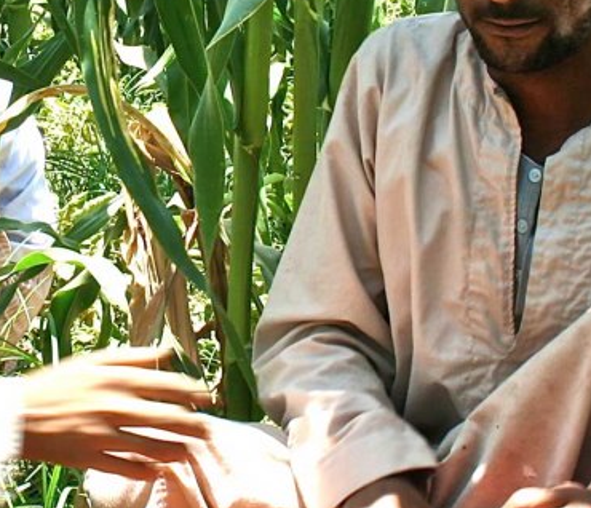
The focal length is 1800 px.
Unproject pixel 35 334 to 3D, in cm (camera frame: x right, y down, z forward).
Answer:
(-44, 14, 306)

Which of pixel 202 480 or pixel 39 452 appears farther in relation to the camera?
pixel 202 480

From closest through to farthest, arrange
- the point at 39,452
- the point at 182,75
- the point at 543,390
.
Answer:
the point at 39,452 < the point at 543,390 < the point at 182,75

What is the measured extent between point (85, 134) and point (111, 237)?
1518mm

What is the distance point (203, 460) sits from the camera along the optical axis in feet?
7.37

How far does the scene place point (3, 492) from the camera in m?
1.79

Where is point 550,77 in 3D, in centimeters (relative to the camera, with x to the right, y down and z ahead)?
(33, -23, 234)

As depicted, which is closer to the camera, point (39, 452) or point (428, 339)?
point (39, 452)

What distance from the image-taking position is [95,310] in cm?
331

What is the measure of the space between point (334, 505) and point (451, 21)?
2.24 ft

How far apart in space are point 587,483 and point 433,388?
0.77 ft

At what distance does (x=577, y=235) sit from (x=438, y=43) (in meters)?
0.33

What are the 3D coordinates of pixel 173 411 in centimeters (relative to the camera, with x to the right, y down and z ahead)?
(-12, 15, 174)

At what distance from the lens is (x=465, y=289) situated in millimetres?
2339

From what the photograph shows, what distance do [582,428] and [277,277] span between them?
50cm

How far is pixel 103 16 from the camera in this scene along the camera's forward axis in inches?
88.5

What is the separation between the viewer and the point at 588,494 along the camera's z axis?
6.79 feet

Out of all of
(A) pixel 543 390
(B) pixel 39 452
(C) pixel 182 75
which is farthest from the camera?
(C) pixel 182 75

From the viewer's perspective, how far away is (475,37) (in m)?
2.30

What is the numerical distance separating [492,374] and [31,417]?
2.55ft

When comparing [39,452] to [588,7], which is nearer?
[39,452]

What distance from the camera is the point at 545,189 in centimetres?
229

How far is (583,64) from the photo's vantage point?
233 cm
